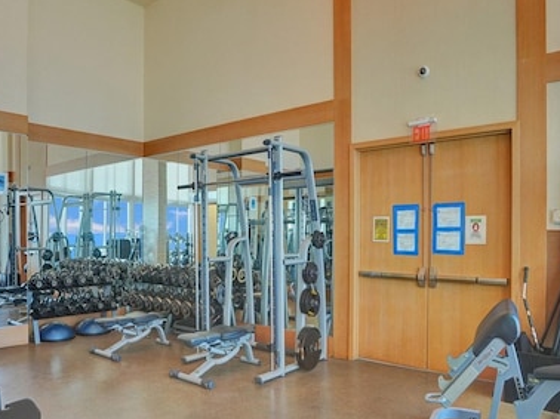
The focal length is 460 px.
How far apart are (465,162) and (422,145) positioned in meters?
0.46

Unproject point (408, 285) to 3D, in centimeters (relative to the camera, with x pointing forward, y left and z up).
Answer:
(511, -137, -83)

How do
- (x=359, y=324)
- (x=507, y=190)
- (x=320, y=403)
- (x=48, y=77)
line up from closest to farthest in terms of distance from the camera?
(x=320, y=403), (x=507, y=190), (x=359, y=324), (x=48, y=77)

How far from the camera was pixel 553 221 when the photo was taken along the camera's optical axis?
425 centimetres

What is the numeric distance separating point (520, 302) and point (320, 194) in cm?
243

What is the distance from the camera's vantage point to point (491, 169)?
15.4 feet

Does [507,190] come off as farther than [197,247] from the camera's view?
No

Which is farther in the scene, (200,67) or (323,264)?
(200,67)

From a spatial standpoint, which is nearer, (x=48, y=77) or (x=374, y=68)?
(x=374, y=68)

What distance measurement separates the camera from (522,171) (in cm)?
441

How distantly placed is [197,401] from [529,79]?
410 cm

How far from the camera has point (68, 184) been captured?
22.1ft

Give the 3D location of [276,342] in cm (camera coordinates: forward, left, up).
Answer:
(473, 5, -139)

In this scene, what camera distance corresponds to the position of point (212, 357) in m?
4.58

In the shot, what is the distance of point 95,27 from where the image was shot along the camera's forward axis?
734 centimetres

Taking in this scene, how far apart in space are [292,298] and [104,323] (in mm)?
2358

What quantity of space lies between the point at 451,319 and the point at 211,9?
5.40m

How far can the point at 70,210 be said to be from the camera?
6697mm

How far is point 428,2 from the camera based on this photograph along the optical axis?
4.97 metres

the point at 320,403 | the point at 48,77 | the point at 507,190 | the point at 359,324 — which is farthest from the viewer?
the point at 48,77

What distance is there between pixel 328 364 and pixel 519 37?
12.2 feet

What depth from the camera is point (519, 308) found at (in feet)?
14.3

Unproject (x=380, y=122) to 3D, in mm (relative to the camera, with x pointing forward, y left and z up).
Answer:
(5253, -1082, 954)
